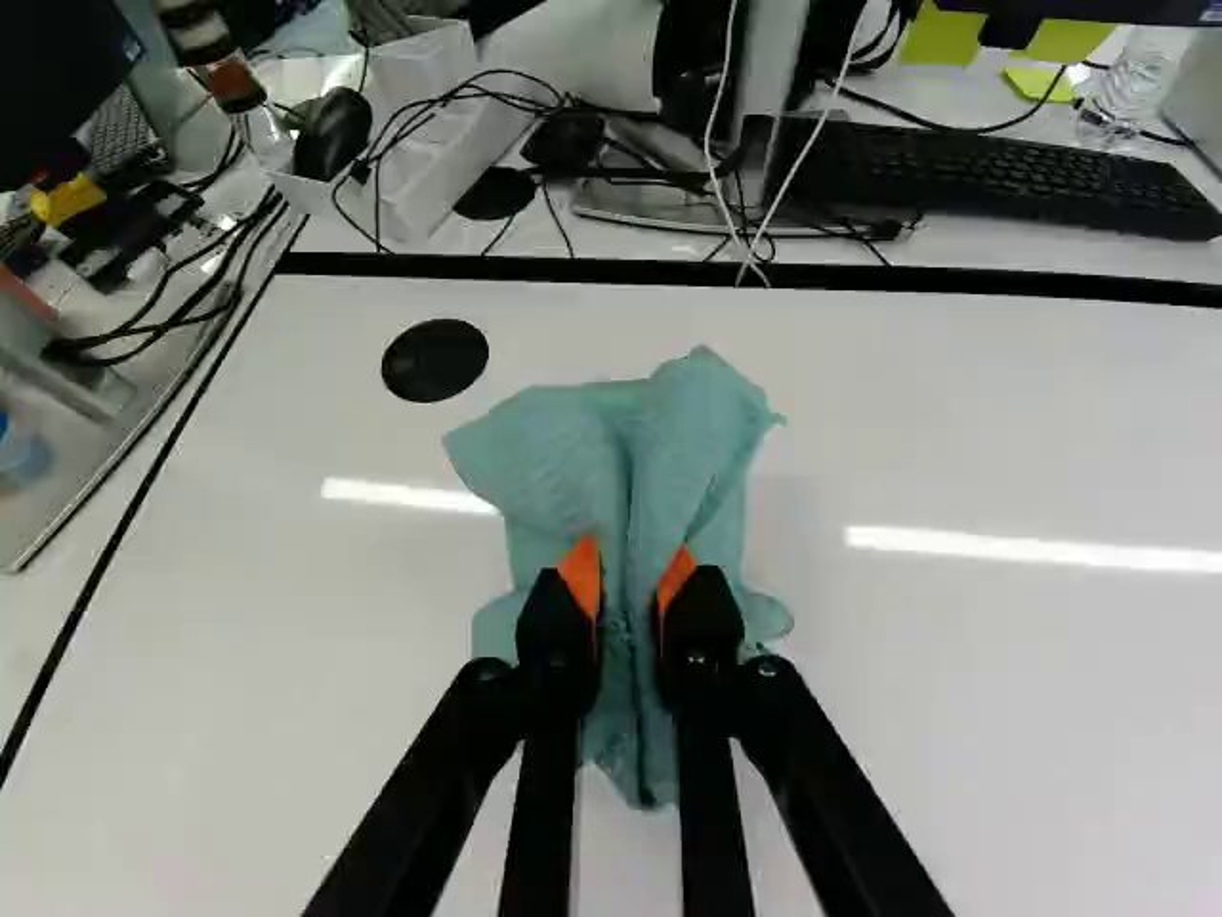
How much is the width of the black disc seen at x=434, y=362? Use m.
0.089 m.
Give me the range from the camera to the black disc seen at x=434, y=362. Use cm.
37.9 cm.
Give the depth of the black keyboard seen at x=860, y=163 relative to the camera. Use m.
0.432 m.
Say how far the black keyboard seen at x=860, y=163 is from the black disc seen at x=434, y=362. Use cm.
43.8 cm.
